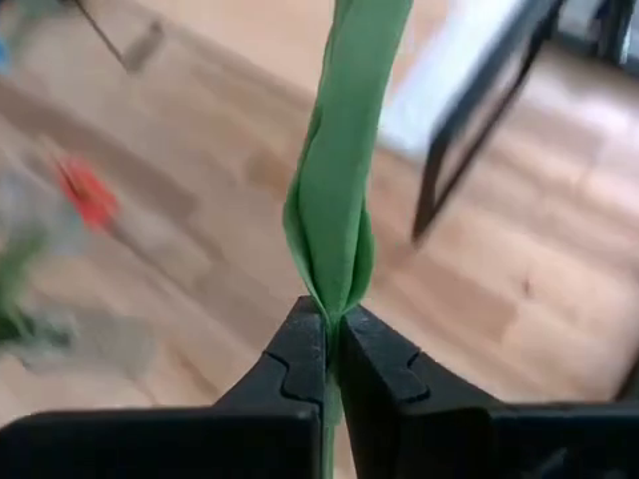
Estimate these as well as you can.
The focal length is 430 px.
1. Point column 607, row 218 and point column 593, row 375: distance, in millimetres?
I'd say 135 mm.
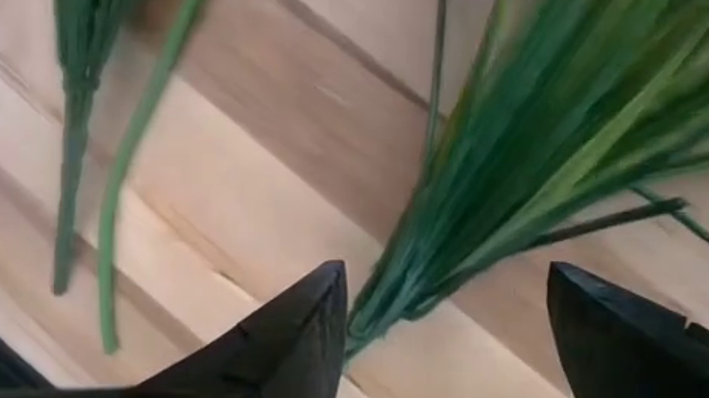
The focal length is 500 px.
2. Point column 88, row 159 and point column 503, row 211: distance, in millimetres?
I'd say 156 mm.
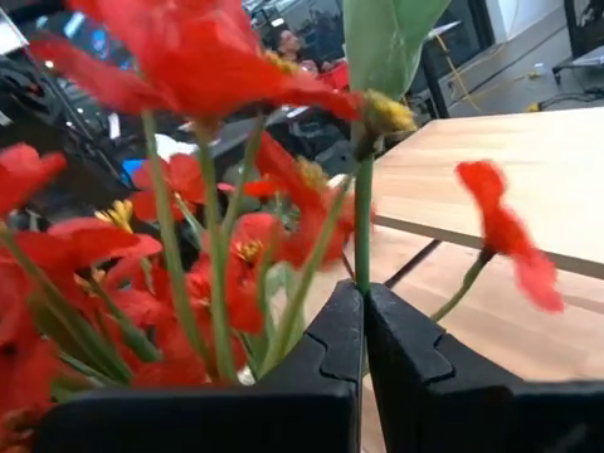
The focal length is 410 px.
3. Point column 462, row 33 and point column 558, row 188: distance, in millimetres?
I'd say 4472 mm.
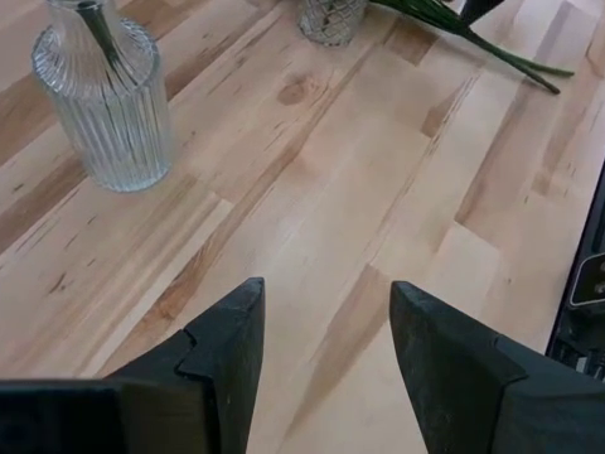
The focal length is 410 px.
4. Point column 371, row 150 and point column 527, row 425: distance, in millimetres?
I'd say 274 mm.
